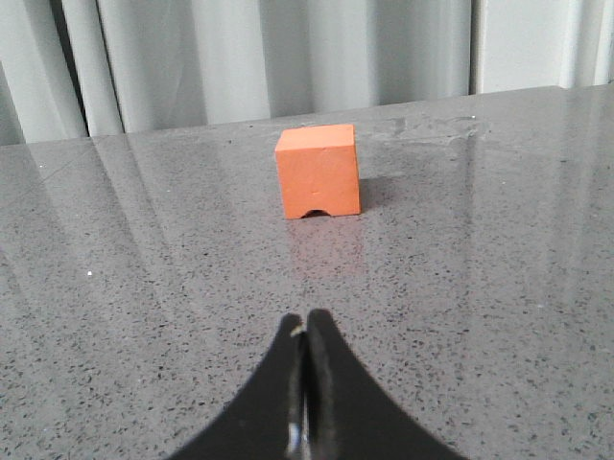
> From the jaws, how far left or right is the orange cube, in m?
right 0.009 m
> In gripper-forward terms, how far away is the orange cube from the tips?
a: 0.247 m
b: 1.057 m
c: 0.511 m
a
